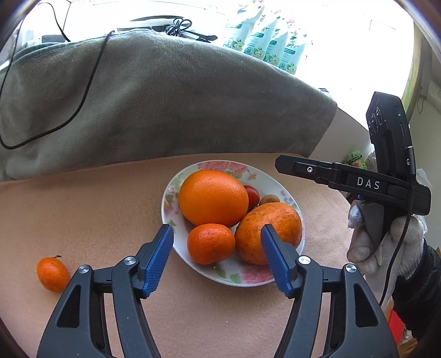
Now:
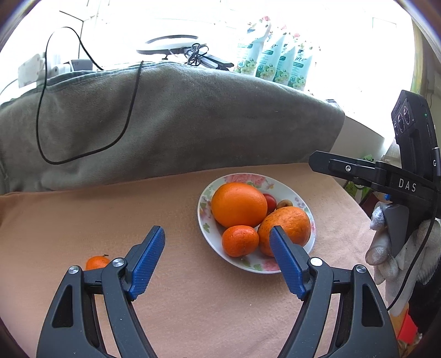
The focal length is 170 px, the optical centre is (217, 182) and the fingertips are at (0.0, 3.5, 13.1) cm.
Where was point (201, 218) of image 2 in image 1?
[165, 214]
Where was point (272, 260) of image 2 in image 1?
[253, 267]
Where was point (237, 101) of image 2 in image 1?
[217, 75]
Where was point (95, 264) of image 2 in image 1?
[44, 268]
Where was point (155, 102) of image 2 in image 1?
[120, 73]
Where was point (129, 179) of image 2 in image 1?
[89, 166]
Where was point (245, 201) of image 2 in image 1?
[220, 194]
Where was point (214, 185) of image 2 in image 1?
[185, 173]
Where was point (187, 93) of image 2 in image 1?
[157, 62]
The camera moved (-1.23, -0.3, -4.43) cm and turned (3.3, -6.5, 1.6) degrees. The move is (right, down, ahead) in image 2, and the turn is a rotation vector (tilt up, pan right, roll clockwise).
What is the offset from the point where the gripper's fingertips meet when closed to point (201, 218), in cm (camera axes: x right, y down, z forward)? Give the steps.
In image 1: (165, 214)
Lens distortion: too large to triangulate
Depth by eye ≈ 21.0 cm
Right of the camera = (x - centre x) · depth / focal length = (201 - 217) · 21.0 / 170 = -2.0 cm
Down from the camera = (y - centre y) · depth / focal length = (218 - 182) · 21.0 / 170 = 4.4 cm
From the fingertips = (right, down, depth) - fingertips = (-2.0, 4.4, 21.0) - (0.0, 3.5, 13.1) = (-2.0, 0.9, 7.9) cm
Between the fingers? no
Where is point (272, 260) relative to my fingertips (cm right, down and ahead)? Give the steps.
In image 1: (253, 267)
Lens distortion: large, but it mostly cancels out here
With the camera's turn undone = (253, 267) rotated by (-3.3, 6.5, -1.6) degrees = (278, 281)
Parallax in y = 281 - 260 = 21 px
Pixels from centre = 281 - 182 = 99 px
Depth = (focal length · move down - pixels from centre · move ahead) / parallax = (170 · (-0.3) - 99 · (-4.43)) / 21 = (-51 - (-438.57)) / 21 = 387.57 / 21 = 18.5 cm
Right of the camera ≈ 6.7 cm
Down from the camera ≈ 9.5 cm
From the fingertips = (right, down, depth) - fingertips = (6.7, 9.5, 18.5) - (0.0, 3.5, 13.1) = (6.7, 6.0, 5.4) cm
Between the fingers? no
